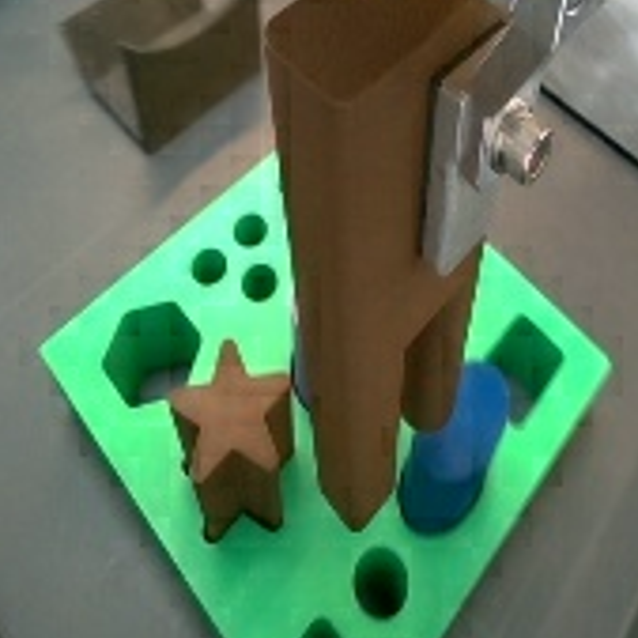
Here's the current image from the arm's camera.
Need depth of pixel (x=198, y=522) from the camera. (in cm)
29.1 cm
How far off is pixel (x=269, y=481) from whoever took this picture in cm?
25.7 cm
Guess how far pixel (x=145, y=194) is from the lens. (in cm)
45.1 cm
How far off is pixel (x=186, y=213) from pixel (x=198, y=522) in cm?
20.5 cm
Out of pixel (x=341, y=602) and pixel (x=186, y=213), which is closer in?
Pixel (x=341, y=602)
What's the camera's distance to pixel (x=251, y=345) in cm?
33.5 cm
